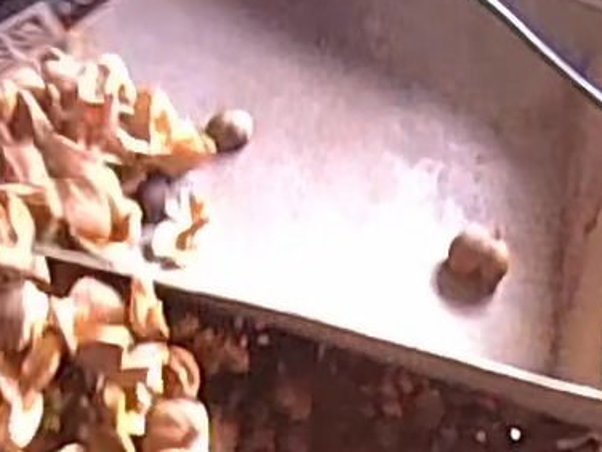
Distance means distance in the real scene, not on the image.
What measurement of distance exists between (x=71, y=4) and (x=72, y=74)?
0.080 metres

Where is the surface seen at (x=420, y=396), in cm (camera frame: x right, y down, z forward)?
(5.5, 7.8, 50.1)

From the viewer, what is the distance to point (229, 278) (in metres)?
0.489

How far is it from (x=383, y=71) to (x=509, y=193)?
0.323ft

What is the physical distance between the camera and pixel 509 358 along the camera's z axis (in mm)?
505

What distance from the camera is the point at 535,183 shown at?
0.570m

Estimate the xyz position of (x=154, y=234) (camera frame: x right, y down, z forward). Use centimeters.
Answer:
(-6.5, 0.4, 48.3)

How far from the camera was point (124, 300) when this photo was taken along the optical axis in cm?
41.3

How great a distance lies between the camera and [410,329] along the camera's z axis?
20.02 inches

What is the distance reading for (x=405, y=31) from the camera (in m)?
0.611

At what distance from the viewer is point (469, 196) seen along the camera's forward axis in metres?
0.564

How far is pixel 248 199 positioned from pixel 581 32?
0.656 feet

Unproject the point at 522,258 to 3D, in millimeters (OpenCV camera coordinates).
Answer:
(109, 16, 537)

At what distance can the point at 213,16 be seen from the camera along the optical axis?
1.906ft

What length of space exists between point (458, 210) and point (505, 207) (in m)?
0.027

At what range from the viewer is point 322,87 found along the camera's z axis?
1.915ft

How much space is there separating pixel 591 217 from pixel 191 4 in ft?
0.763

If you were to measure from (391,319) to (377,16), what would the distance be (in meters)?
0.190
